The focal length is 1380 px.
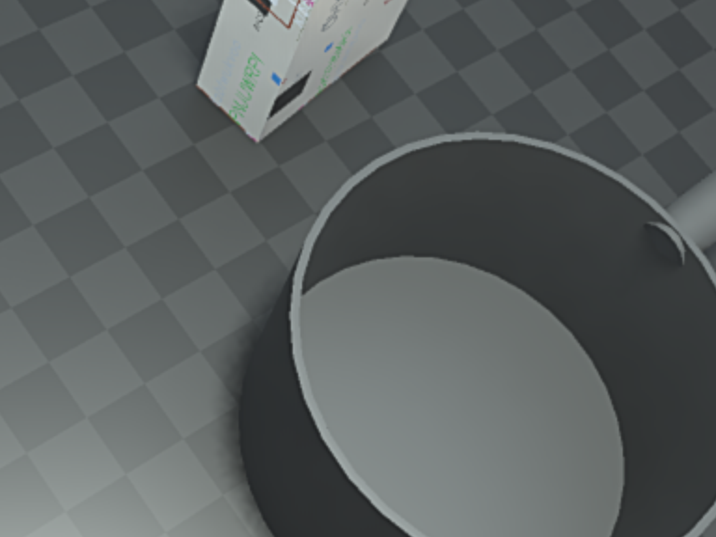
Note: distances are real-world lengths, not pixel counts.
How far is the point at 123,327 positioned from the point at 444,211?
0.136 meters

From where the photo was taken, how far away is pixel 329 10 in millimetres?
534

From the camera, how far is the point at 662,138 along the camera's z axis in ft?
2.179

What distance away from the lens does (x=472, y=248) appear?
584 mm

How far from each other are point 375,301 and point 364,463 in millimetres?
72

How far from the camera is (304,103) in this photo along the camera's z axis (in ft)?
2.006

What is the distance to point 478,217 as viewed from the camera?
56.3cm

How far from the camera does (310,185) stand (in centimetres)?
59.6

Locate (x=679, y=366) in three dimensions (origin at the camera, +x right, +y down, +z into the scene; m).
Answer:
(0.124, 0.038, 0.538)

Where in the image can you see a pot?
(513, 371)

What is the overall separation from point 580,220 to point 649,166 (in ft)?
0.397

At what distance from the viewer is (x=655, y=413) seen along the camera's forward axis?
0.554 m

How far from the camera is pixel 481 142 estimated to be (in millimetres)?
515

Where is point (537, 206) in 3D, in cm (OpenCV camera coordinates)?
(7.1, -2.5, 55.0)
